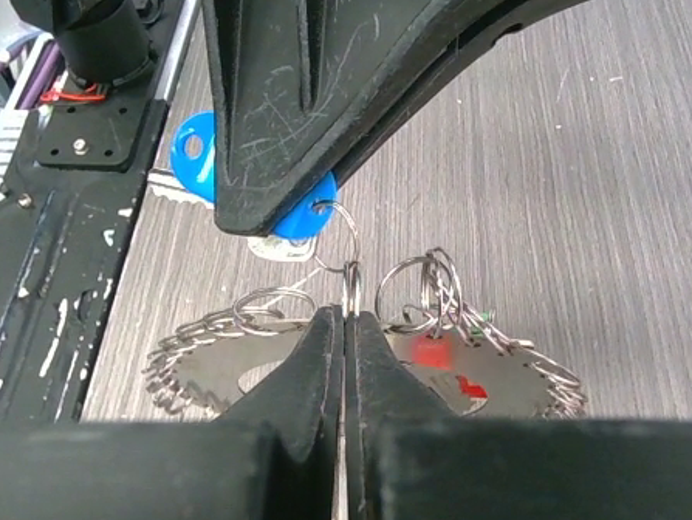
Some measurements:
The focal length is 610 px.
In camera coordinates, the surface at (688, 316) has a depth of 355 millimetres.
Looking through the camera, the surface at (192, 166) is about 156 millimetres away.
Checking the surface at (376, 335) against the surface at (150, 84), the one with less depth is the surface at (376, 335).
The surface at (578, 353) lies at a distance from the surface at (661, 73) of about 242 millimetres.
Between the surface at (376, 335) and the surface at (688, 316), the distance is 304 millimetres.
